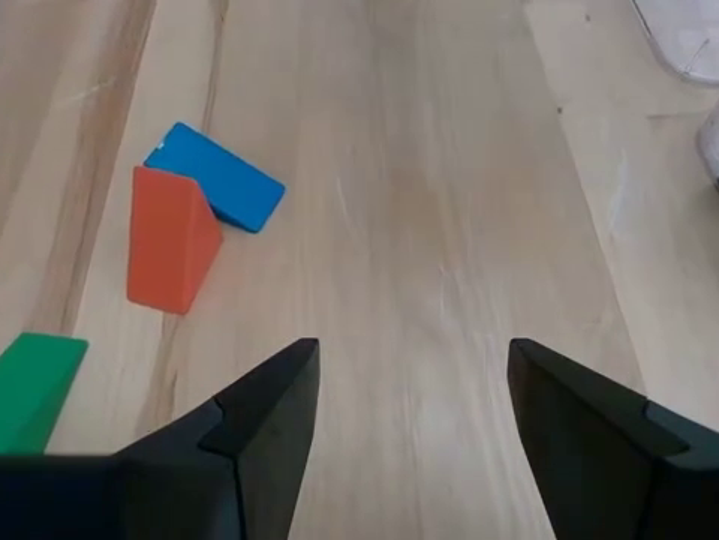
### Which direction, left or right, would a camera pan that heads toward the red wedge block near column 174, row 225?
Left

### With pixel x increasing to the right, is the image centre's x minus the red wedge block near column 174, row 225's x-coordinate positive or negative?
Positive

